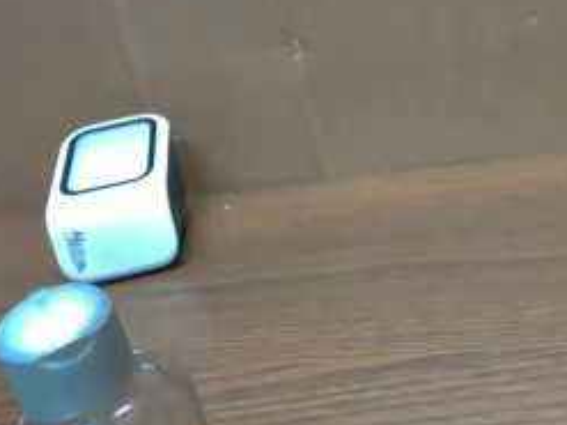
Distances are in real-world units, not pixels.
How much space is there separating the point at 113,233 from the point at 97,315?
35.5 centimetres

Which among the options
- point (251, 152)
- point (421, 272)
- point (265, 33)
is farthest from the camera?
point (251, 152)

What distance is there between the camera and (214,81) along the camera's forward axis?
647 millimetres

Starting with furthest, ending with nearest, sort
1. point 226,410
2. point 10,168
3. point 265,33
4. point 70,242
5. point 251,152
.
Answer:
point 10,168, point 251,152, point 265,33, point 70,242, point 226,410

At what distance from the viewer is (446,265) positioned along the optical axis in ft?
1.593

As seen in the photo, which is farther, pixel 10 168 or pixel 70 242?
pixel 10 168

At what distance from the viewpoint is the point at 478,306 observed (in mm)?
434

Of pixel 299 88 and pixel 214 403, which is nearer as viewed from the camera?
pixel 214 403

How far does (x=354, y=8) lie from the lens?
584 millimetres

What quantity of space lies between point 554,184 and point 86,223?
0.347 m

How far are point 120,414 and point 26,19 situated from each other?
0.536 metres

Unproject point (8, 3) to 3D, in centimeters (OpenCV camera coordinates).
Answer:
(-23.1, -17.9, 66.5)

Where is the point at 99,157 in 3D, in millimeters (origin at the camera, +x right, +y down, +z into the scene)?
(-139, -43, 600)

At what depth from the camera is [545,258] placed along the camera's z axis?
0.461 m

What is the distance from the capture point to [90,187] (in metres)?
0.574

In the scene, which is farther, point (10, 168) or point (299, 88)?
point (10, 168)

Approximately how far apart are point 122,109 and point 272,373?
1.122 feet

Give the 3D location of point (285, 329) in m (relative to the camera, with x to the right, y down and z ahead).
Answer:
(0.003, 0.072, 0.467)

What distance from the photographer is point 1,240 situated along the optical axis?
0.711m

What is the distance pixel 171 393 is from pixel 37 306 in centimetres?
4.4

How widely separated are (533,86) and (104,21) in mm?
361

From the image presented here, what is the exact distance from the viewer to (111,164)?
0.591 metres

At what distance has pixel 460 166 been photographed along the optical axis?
0.619 metres
